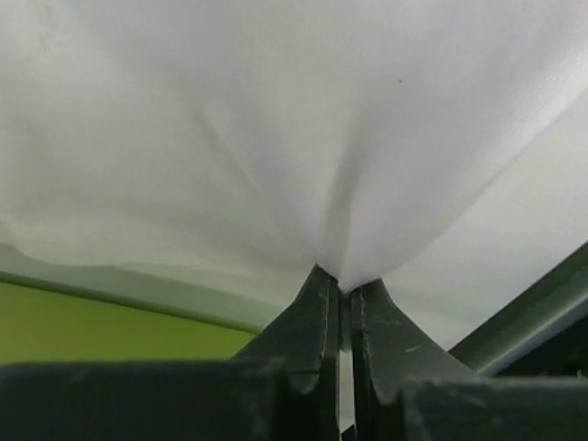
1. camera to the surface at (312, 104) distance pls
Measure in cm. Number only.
11.8
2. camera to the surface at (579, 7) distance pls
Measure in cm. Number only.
9.1
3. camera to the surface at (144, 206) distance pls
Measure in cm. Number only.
15.7
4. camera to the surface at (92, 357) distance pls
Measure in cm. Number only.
18.6
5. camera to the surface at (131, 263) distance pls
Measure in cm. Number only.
18.6
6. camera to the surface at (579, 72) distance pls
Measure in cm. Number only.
10.2
